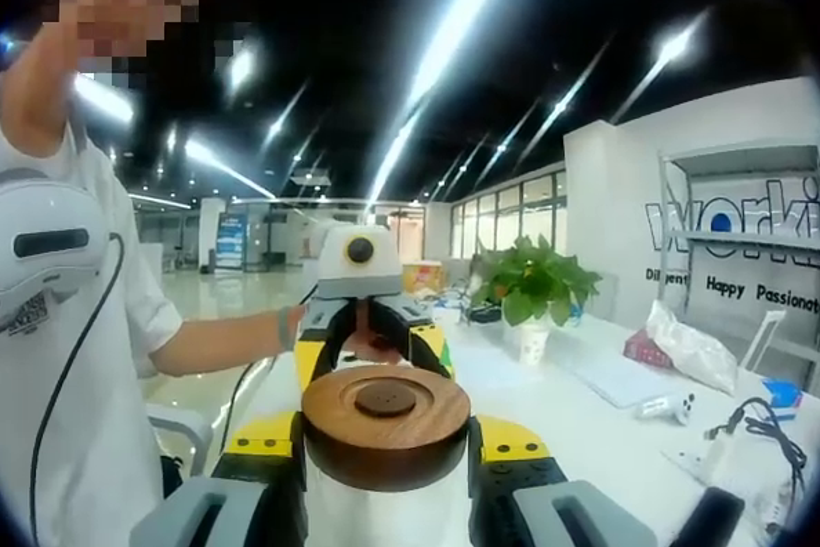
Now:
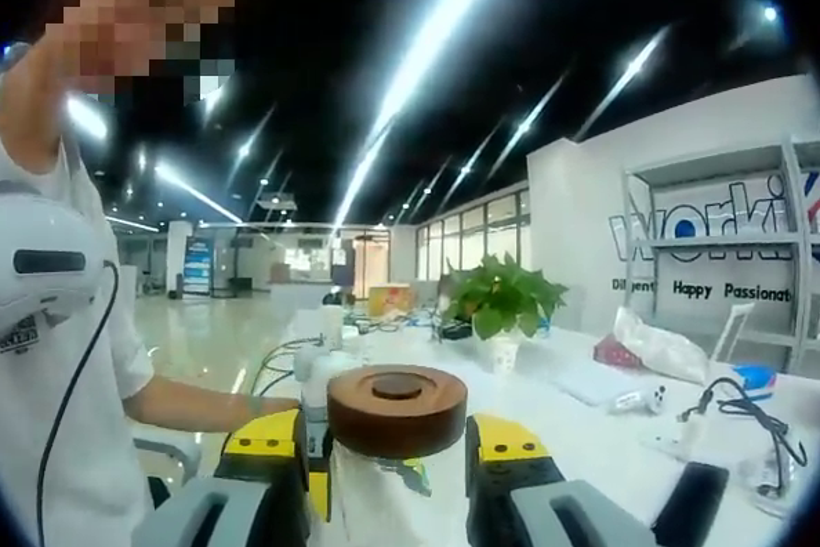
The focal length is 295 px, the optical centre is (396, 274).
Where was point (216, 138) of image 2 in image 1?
[246, 116]
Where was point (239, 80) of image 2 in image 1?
[268, 59]
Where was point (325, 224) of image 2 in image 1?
[359, 200]
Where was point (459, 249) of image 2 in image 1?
[493, 228]
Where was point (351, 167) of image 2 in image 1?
[384, 145]
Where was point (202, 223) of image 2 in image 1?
[235, 199]
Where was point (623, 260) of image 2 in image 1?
[658, 250]
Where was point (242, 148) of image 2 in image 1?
[273, 125]
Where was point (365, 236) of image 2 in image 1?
[399, 213]
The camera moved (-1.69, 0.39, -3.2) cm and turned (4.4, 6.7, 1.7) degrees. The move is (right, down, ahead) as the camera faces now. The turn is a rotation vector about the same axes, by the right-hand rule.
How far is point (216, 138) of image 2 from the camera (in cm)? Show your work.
Match in image 1: (246, 116)
Lens distortion: too large to triangulate
Depth ~ 315.0 cm
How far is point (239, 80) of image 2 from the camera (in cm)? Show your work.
Match in image 1: (268, 59)
Lens distortion: too large to triangulate
Depth ~ 216.4 cm
